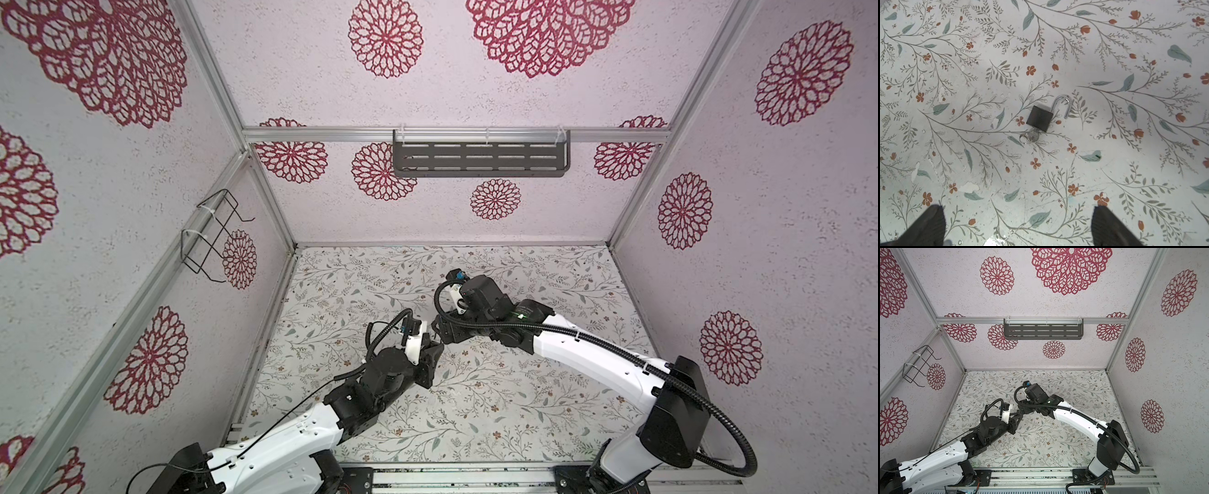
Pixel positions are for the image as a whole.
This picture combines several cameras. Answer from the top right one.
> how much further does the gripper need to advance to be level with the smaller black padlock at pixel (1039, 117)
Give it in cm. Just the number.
19.0
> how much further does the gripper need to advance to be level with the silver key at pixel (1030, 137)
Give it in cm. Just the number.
18.0
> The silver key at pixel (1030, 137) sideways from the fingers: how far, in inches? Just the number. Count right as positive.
+0.8
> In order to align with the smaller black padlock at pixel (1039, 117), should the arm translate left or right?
right
